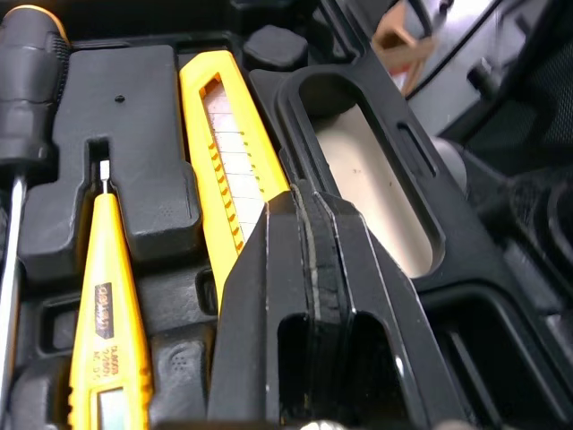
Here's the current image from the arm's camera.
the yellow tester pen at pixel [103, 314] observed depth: 9.1cm
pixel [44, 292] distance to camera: 9.9cm
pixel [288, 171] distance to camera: 11.7cm
